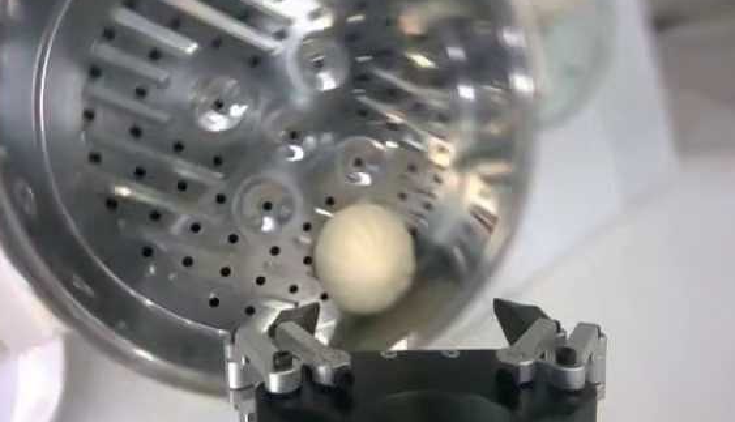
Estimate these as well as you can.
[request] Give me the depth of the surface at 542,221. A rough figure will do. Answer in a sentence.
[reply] The camera is 21 inches from the surface at 542,221.
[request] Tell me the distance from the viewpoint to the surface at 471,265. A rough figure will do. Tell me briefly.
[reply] Estimated at 11 inches.
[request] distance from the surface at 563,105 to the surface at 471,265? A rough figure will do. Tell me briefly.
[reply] 13 inches
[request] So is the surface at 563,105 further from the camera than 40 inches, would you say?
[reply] no
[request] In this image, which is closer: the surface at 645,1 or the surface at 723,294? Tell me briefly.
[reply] the surface at 723,294
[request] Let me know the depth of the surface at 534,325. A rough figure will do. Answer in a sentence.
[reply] I'd say 7 inches.
